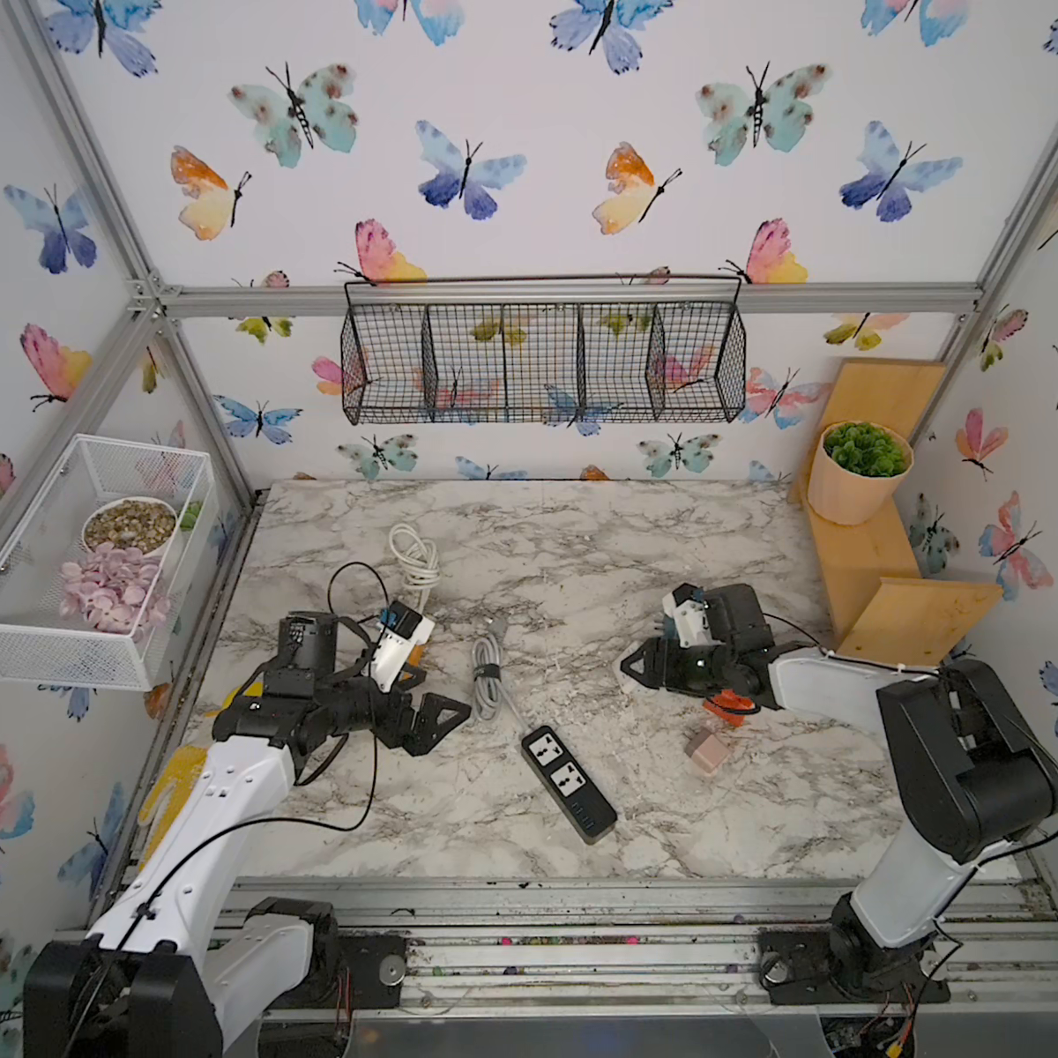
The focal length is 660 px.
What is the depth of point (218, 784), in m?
0.52
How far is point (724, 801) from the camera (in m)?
0.88
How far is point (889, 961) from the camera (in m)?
0.65
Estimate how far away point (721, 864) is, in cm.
83.0
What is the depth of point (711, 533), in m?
1.18
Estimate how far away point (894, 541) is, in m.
1.07
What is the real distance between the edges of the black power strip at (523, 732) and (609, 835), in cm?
16.8
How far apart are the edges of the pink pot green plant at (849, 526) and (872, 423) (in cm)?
16.2
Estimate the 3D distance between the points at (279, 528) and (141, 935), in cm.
85.4
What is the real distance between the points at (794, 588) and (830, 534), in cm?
10.3
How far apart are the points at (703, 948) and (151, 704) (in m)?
0.82
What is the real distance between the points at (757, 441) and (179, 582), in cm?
93.5
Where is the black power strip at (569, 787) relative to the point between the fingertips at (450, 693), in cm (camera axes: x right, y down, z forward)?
14.8, 13.5, 6.3
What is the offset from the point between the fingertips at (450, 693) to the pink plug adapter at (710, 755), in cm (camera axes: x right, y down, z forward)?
33.9, 10.4, 10.2
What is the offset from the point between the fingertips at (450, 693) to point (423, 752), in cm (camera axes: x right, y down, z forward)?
-1.7, 4.4, -9.3
